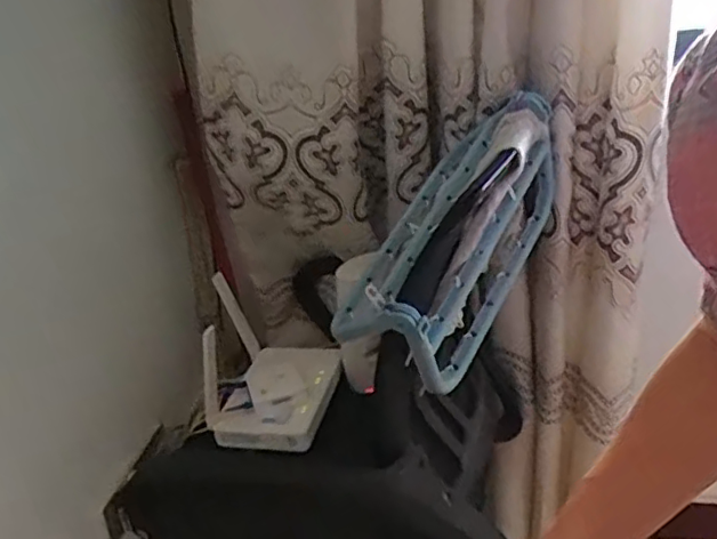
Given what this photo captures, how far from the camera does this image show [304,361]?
1055 mm

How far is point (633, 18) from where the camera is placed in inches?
31.52

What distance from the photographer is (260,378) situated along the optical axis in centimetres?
100.8

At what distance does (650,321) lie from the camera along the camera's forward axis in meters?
0.90

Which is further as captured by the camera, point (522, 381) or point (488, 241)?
point (522, 381)

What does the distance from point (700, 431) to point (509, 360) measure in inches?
25.22

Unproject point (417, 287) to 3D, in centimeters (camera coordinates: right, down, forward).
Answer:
(5.7, 1.7, 65.2)

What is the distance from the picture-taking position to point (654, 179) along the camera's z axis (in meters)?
0.83

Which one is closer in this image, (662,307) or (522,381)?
(662,307)

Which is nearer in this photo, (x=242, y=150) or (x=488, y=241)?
(x=488, y=241)

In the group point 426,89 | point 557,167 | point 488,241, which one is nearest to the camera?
point 488,241

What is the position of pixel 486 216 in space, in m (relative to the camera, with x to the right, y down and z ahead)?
(0.130, -0.054, 0.683)

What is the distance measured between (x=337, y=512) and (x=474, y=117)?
1.784 ft

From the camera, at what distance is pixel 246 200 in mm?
1026

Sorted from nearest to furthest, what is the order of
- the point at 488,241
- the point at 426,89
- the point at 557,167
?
the point at 488,241 < the point at 557,167 < the point at 426,89

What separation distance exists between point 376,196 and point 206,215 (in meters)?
0.31

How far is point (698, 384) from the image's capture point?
1.283 ft

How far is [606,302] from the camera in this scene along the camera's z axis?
90.2 cm

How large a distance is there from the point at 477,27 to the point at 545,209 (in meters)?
0.26

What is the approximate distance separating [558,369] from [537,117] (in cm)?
40.6

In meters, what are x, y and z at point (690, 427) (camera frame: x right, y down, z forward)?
(0.193, 0.092, 0.393)

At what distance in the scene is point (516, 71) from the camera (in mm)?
895

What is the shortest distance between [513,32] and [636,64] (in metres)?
0.17
